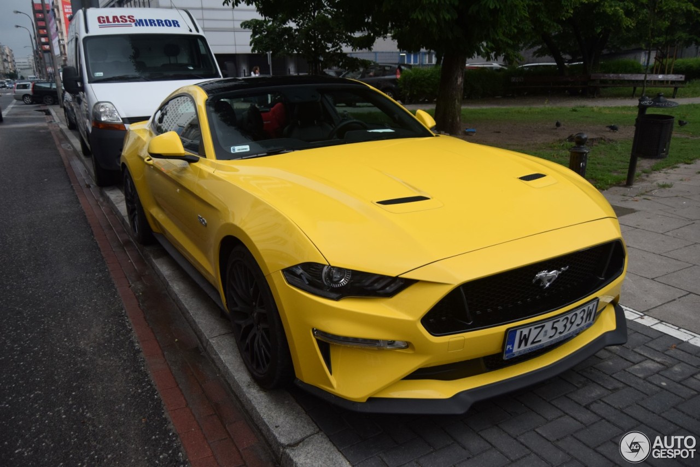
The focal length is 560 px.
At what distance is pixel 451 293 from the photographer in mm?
2371

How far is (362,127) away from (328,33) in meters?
13.6

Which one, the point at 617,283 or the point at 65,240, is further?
the point at 65,240

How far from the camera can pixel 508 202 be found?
9.20 ft

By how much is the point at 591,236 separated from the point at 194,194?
2.39 metres

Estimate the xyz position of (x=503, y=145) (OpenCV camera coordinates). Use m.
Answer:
(2.97, -1.70, 10.87)

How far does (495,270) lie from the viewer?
2363mm

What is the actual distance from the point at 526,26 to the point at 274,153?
36.1 ft

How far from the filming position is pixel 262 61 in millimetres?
48375

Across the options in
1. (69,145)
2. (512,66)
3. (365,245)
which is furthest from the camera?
(512,66)

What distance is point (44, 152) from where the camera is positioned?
13.0 meters

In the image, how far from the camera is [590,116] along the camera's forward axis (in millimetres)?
15789

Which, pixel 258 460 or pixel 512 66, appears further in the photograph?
pixel 512 66

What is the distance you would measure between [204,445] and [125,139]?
165 inches

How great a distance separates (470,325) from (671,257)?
10.6ft

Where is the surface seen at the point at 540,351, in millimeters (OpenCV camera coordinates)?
(911, 567, 2688)

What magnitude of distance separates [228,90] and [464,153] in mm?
1753

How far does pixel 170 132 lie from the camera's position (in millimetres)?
3758

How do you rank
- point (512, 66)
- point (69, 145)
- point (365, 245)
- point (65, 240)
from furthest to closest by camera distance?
1. point (512, 66)
2. point (69, 145)
3. point (65, 240)
4. point (365, 245)

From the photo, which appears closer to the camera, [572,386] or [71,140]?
[572,386]

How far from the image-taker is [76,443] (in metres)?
2.84

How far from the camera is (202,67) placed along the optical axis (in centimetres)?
930

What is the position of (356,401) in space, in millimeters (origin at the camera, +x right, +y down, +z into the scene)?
(29, 717, 2402)
